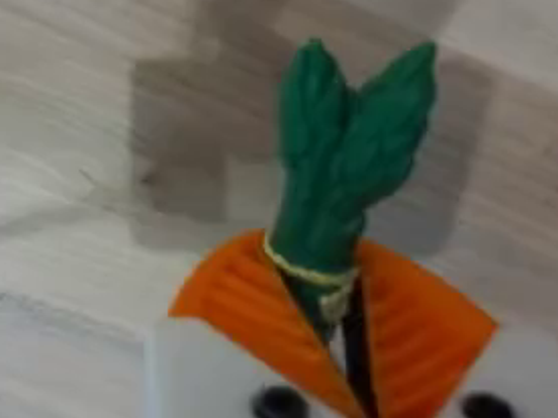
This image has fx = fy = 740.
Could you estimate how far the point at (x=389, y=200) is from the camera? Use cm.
Roughly 25.5 cm

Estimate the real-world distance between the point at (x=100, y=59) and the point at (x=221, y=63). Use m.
Roughly 0.036 m

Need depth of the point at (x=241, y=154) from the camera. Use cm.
Roughly 23.9 cm

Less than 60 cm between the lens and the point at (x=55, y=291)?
Yes

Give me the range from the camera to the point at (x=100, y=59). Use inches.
Roughly 8.5 in

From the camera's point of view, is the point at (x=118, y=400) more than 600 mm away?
No

